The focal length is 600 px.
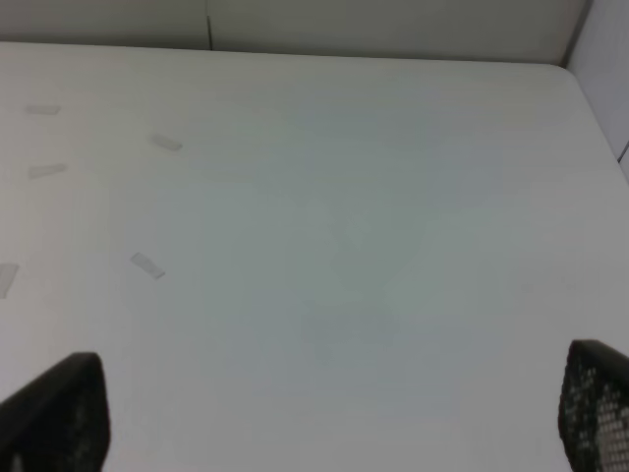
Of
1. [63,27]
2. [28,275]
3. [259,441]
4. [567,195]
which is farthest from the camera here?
[63,27]

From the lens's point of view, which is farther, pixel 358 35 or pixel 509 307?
pixel 358 35

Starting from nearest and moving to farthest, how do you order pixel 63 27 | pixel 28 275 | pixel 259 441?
pixel 259 441 < pixel 28 275 < pixel 63 27

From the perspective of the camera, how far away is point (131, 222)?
1.640 ft

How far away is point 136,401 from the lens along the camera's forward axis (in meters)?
0.40

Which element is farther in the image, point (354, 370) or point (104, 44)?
point (104, 44)

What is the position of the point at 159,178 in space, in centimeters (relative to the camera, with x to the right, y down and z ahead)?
(-14.0, -5.2, 53.6)

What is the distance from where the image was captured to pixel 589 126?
0.63 metres

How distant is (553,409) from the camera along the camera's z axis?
0.41 m

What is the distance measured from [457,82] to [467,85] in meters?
0.01

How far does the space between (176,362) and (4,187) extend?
0.23 metres

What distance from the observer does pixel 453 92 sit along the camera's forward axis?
65.7cm

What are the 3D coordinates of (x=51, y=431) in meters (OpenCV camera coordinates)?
(-0.040, 0.029, 0.090)

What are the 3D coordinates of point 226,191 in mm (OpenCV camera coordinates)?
(-80, -40, 532)

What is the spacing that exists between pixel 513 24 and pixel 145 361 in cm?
53.3

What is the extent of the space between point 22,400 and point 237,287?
0.37 m

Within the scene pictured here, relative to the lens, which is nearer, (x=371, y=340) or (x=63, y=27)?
(x=371, y=340)

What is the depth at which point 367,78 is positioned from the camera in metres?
0.66

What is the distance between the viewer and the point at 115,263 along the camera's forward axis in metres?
0.47

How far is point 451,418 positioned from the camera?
40.4cm

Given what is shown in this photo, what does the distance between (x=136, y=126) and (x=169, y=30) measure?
155 mm

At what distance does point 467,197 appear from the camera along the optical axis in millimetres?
549

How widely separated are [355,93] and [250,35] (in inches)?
5.61
